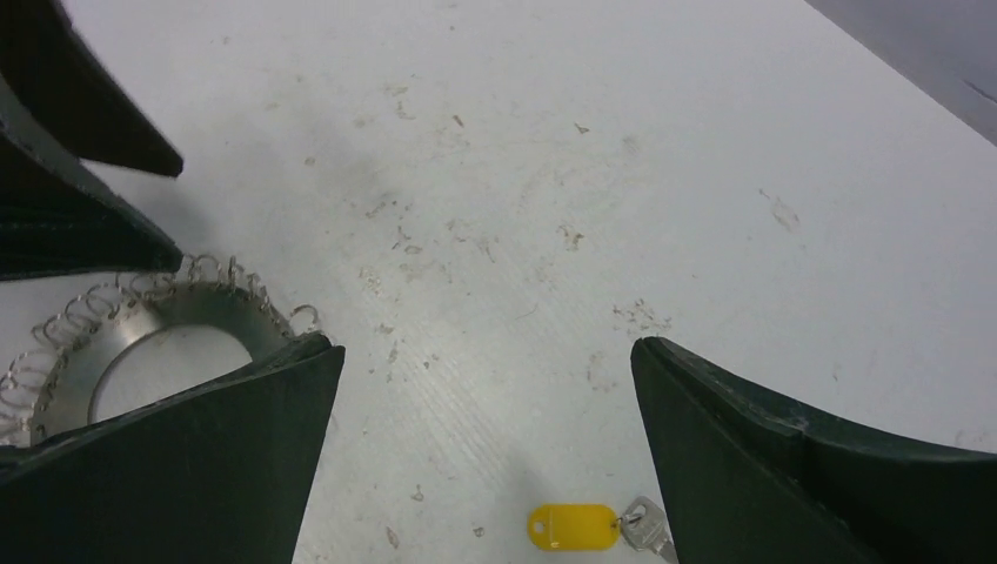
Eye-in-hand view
What is the Euclidean distance from the gripper fingertips to the yellow-tagged key, in inches? Answer in JSON.
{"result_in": 6.7}
